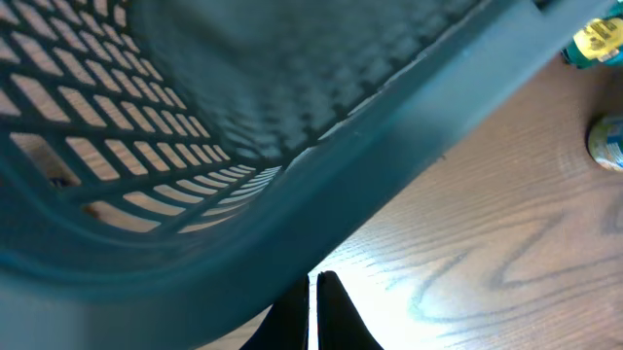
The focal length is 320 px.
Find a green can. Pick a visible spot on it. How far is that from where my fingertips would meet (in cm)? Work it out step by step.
Where the fingertips would meet: pixel (310, 286), depth ≈ 9.5 cm
Green can: pixel (606, 131), depth ≈ 32.7 cm
Ahead = object depth - fingertip depth = 32.7 - 9.5 = 23.2 cm
Right of the fingertips ≈ 30.7 cm
Down from the fingertips ≈ -7.9 cm
Distance = sqrt(ahead^2 + right^2 + down^2) = sqrt(23.2^2 + 30.7^2 + (-7.9)^2) = 39.3 cm
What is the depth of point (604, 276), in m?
0.351
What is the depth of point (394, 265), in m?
0.351
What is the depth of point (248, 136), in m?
0.322
